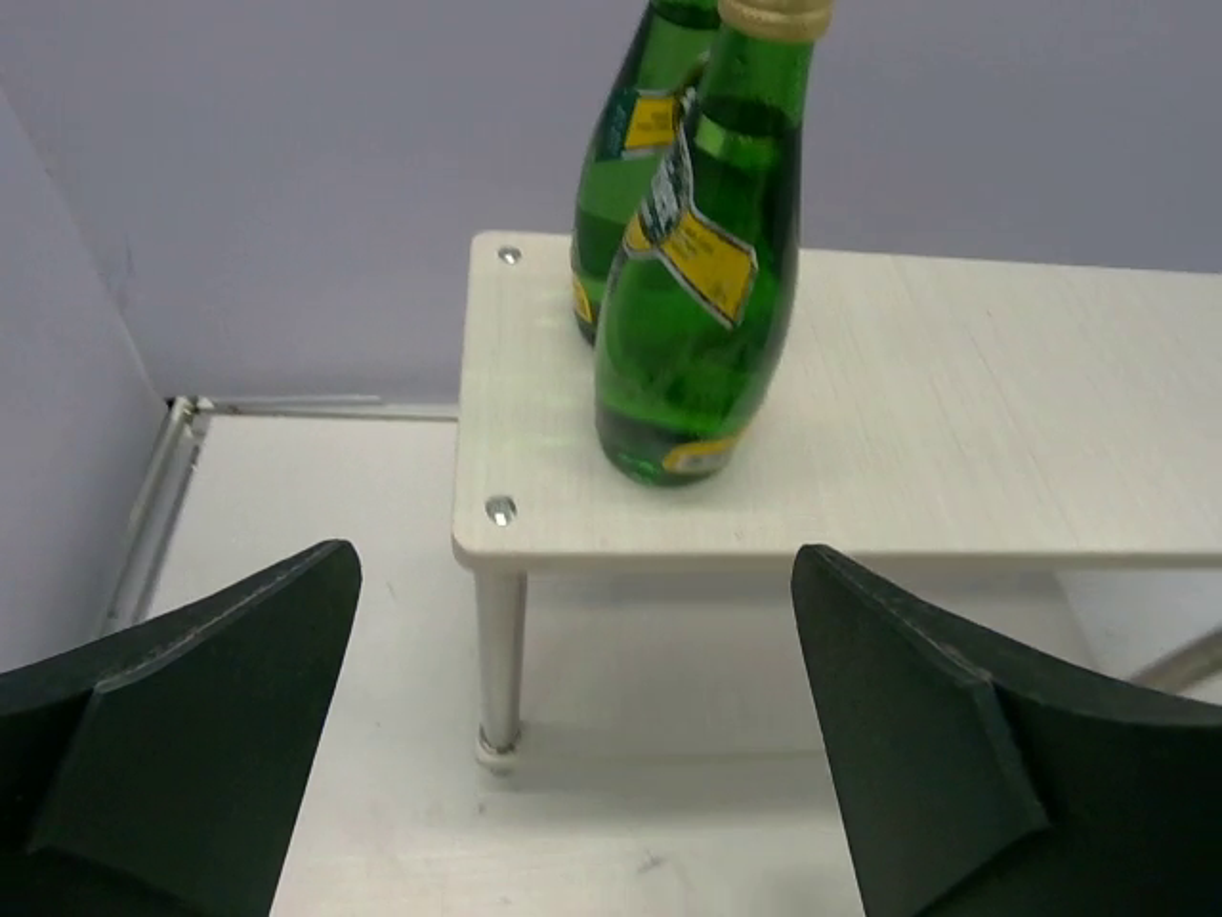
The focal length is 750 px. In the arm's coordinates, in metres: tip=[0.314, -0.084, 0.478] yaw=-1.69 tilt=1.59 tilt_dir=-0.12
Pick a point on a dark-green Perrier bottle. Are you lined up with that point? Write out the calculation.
Dark-green Perrier bottle: pixel (697, 304)
Going straight down, the gripper lands at: (544, 763)
Error right in the picture ≈ 0.037 m
Error up in the picture ≈ 0.106 m
Picture right, in the arm's axes = (cos(yaw), sin(yaw)) = (cos(-1.69), sin(-1.69)) = (-0.119, -0.993)
Picture up, in the arm's axes = (-sin(yaw), cos(yaw)) = (0.993, -0.119)
Move = error right × picture right + error up × picture up = 0.037 × (-0.119, -0.993) + 0.106 × (0.993, -0.119) = (0.101, -0.049) m
Goal = tip + move = (0.314, -0.084) + (0.101, -0.049) = (0.415, -0.133) m
Length of the move = √(0.101² + (-0.049)²) = 0.112 m
Lined up (within 0.02 m)? 0.112 ≥ 0.02, so no
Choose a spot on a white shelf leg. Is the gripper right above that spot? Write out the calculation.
White shelf leg: pixel (499, 591)
Going straight down, the gripper lands at: (544, 763)
Error right in the picture ≈ -0.022 m
Error up in the picture ≈ 0.088 m
Picture right, in the arm's axes = (cos(yaw), sin(yaw)) = (cos(-1.69), sin(-1.69)) = (-0.119, -0.993)
Picture up, in the arm's axes = (-sin(yaw), cos(yaw)) = (0.993, -0.119)
Move = error right × picture right + error up × picture up = -0.022 × (-0.119, -0.993) + 0.088 × (0.993, -0.119) = (0.090, 0.011) m
Goal = tip + move = (0.314, -0.084) + (0.090, 0.011) = (0.404, -0.073) m
Length of the move = √(0.090² + 0.011²) = 0.091 m
Lined up (within 0.02 m)? 0.091 ≥ 0.02, so no
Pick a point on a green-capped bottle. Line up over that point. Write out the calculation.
Green-capped bottle: pixel (634, 132)
Going straight down, the gripper lands at: (544, 763)
Error right in the picture ≈ 0.016 m
Error up in the picture ≈ 0.169 m
Picture right, in the arm's axes = (cos(yaw), sin(yaw)) = (cos(-1.69), sin(-1.69)) = (-0.119, -0.993)
Picture up, in the arm's axes = (-sin(yaw), cos(yaw)) = (0.993, -0.119)
Move = error right × picture right + error up × picture up = 0.016 × (-0.119, -0.993) + 0.169 × (0.993, -0.119) = (0.166, -0.036) m
Goal = tip + move = (0.314, -0.084) + (0.166, -0.036) = (0.480, -0.120) m
Length of the move = √(0.166² + (-0.036)²) = 0.170 m
Lined up already (within 0.02 m)? 0.170 ≥ 0.02, so no
